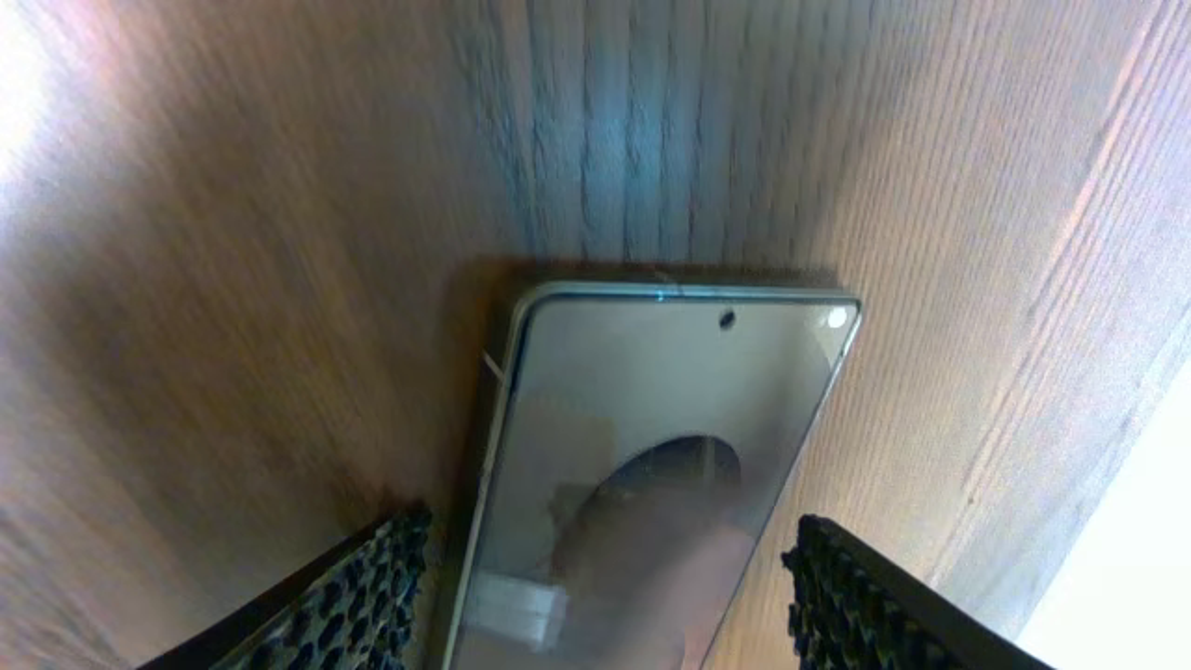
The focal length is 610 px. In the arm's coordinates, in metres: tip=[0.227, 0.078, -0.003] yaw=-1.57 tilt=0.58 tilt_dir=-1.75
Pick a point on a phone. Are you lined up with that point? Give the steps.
Phone: at (659, 378)
Spot straight below the gripper: (553, 497)
Offset right in the image ≈ 0.020 m
Offset up in the image ≈ 0.018 m
Image right, in the arm's axes = (cos(yaw), sin(yaw)) = (cos(-1.57), sin(-1.57)) = (0.001, -1.000)
Image up, in the arm's axes = (-sin(yaw), cos(yaw)) = (1.000, 0.001)
Move = offset right × image right + offset up × image up = 0.020 × (0.001, -1.000) + 0.018 × (1.000, 0.001) = (0.018, -0.020) m
Goal = tip + move = (0.227, 0.078) + (0.018, -0.020) = (0.245, 0.058) m
Length of the move = √(0.018² + (-0.020)²) = 0.027 m
Lined up (within 0.02 m)? 0.027 ≥ 0.02, so no
